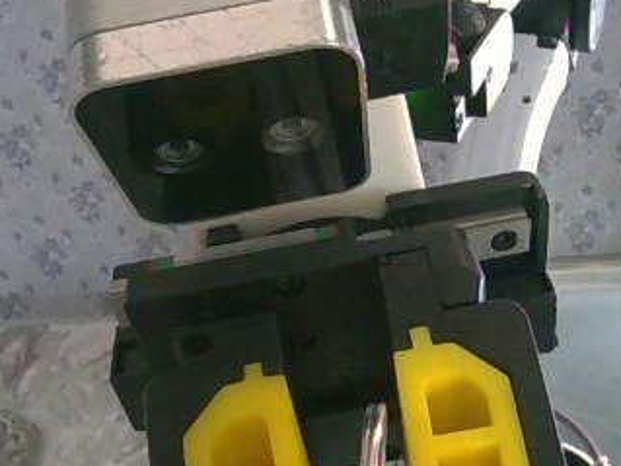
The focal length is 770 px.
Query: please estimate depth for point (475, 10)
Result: 27.7 cm
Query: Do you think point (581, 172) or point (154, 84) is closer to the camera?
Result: point (154, 84)
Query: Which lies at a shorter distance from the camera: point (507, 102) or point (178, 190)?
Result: point (178, 190)
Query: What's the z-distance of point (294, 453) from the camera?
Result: 13.1 cm
